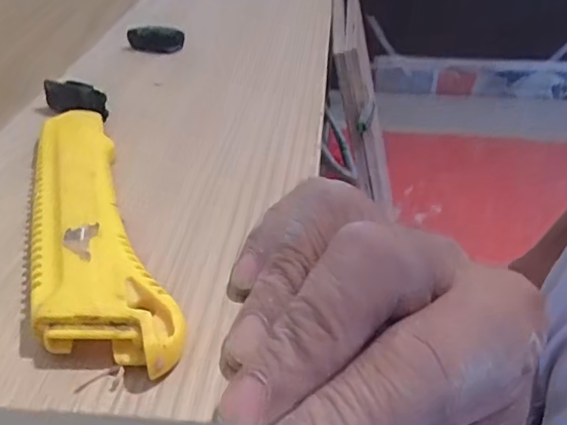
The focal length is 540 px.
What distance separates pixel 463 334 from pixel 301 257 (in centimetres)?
4.2

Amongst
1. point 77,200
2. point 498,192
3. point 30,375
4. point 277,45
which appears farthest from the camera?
point 498,192

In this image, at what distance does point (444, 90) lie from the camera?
197.6 centimetres

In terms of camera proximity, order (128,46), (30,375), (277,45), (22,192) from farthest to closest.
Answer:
(277,45) > (128,46) > (22,192) > (30,375)

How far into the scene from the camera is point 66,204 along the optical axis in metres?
0.17

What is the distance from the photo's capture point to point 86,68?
32.1cm

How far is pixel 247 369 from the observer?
123 millimetres

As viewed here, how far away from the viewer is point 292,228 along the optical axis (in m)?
0.14

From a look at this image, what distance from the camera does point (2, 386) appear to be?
0.436 ft

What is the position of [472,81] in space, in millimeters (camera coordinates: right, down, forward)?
(682, -471, 1949)

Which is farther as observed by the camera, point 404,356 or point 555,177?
point 555,177

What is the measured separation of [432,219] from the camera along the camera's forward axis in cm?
157.0

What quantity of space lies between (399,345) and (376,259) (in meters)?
0.02

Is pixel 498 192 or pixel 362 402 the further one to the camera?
pixel 498 192

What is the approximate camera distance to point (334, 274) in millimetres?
120

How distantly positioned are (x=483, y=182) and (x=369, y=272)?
166.9 centimetres

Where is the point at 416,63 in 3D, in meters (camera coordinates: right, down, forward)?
(0.488, -0.548, 1.986)

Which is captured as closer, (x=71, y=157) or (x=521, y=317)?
(x=521, y=317)

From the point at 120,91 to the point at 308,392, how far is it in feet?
0.85

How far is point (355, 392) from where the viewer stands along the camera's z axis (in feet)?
0.37

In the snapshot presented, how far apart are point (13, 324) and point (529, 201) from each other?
5.463ft

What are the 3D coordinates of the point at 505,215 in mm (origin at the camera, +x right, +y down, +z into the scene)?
(645, 9, 1573)

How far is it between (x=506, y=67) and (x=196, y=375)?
6.765 feet
